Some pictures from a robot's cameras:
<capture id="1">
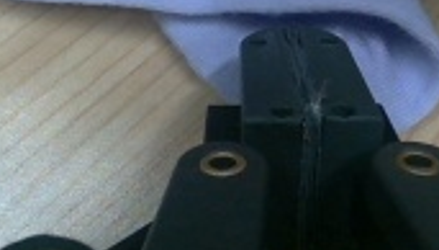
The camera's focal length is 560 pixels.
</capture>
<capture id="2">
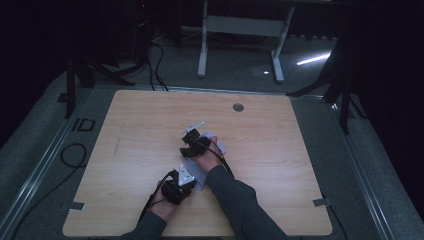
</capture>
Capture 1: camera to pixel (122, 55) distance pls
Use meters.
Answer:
Approx. 0.119 m.
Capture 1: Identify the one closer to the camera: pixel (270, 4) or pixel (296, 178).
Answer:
Pixel (296, 178).
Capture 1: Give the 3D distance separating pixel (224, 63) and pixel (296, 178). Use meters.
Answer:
Approx. 0.030 m.
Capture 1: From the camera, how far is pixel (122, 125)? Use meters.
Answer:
Approx. 0.114 m.
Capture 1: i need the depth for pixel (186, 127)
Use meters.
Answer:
Approx. 0.113 m.
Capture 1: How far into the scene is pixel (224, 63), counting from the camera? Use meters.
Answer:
Approx. 0.100 m.
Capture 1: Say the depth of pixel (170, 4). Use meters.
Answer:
Approx. 0.102 m.
